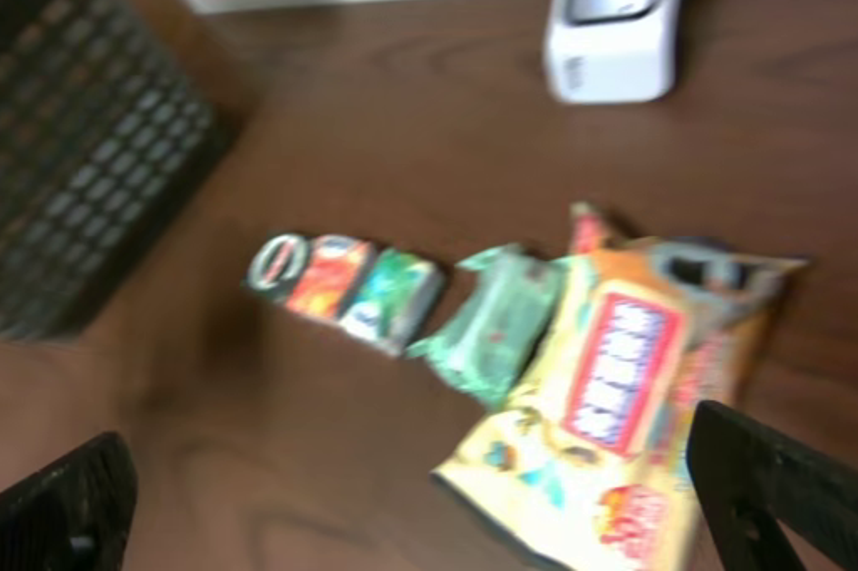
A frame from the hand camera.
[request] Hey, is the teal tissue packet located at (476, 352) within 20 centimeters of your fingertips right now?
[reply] nope
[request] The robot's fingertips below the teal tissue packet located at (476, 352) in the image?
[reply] yep
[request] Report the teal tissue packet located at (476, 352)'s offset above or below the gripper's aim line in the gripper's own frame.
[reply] down by 11.9 centimeters
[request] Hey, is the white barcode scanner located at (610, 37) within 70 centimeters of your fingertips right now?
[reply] yep
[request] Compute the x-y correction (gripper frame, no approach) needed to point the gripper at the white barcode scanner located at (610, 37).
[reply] right by 15.4 centimeters, up by 6.0 centimeters
